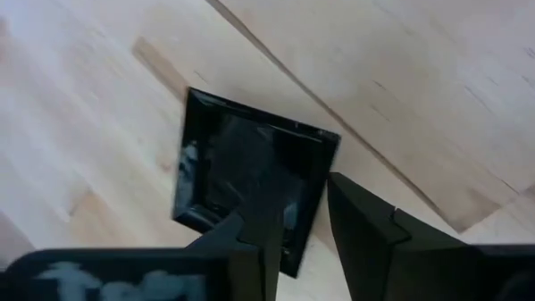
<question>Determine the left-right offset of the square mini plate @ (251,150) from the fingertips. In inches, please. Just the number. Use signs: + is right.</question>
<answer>-0.9</answer>
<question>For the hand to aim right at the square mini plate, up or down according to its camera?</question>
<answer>up</answer>
